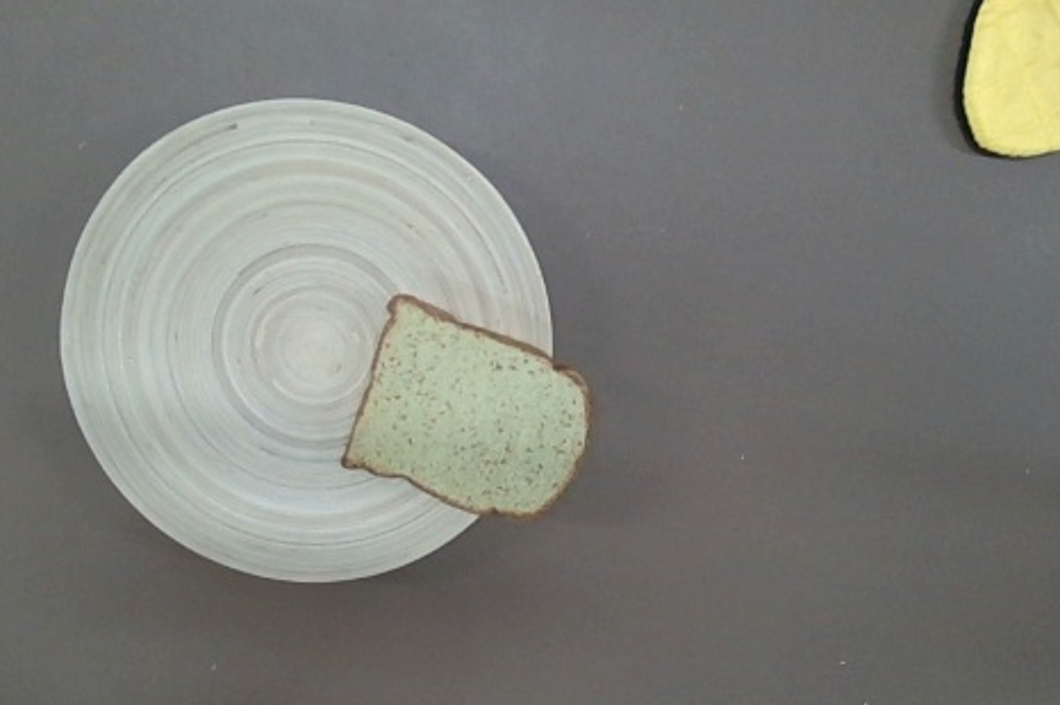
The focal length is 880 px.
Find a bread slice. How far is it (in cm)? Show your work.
Location: (471, 412)
Endpoints: (372, 379), (581, 456)
Apparent size = sqrt((581 - 372)^2 + (456 - 379)^2) = 223 px
Real size: about 13.8 cm
Distance from the camera = focal length * real size / apparent size = 880 * 13.8 / 223 = 54.5 cm
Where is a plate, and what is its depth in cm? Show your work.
Location: (239, 264)
Endpoints: (200, 554), (392, 119)
Apparent size = sqrt((392 - 200)^2 + (554 - 119)^2) = 475 px
Real size: about 29.5 cm
Distance from the camera = focal length * real size / apparent size = 880 * 29.5 / 475 = 54.7 cm
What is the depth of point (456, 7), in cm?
53.4
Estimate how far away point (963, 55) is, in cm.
55.3
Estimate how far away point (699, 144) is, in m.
0.558
